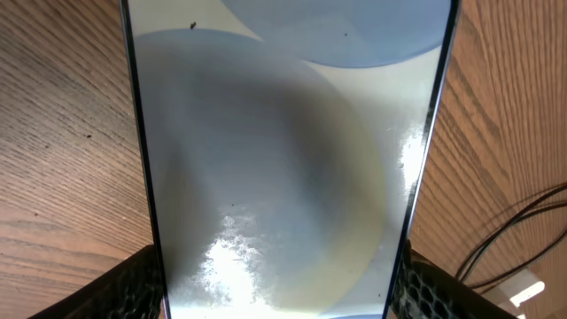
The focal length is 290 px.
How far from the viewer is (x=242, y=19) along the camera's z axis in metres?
0.07

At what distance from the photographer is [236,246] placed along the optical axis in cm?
8.7

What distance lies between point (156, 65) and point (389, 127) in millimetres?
60

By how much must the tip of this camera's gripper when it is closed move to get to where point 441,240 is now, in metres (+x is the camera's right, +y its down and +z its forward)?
(0.182, 0.059, 0.233)

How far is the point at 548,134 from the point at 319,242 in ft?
1.00

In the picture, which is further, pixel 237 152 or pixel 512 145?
pixel 512 145

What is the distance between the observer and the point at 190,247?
3.41 inches

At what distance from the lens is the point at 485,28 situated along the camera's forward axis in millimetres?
183

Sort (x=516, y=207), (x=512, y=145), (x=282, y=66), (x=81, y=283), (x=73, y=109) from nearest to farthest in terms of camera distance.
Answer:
(x=282, y=66)
(x=73, y=109)
(x=81, y=283)
(x=512, y=145)
(x=516, y=207)

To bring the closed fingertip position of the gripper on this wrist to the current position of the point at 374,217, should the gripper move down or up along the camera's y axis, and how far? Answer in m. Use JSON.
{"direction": "up", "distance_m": 0.017}

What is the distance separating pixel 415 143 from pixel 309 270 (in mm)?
49

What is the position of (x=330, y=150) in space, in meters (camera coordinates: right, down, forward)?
(0.012, -0.003, 0.077)

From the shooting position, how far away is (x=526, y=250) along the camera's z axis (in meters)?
0.42

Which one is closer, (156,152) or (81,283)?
(156,152)

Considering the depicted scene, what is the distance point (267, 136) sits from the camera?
7.5 cm

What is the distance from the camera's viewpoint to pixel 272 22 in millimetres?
66

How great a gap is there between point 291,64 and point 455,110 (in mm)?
196

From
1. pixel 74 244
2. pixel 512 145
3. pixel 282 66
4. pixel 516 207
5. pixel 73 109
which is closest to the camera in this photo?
pixel 282 66

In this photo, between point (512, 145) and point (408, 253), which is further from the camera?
point (512, 145)

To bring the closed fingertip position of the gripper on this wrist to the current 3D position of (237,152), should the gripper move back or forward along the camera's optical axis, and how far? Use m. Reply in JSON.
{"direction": "back", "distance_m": 0.019}

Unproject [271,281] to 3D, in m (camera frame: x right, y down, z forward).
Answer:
(-0.004, 0.038, 0.091)

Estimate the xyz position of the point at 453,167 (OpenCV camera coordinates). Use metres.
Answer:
(0.151, 0.007, 0.257)

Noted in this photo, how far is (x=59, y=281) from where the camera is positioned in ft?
0.69

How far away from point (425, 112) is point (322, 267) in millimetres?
53

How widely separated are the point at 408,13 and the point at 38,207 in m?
0.21

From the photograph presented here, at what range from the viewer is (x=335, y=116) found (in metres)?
0.07

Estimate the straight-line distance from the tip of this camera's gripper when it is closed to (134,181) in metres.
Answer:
0.13
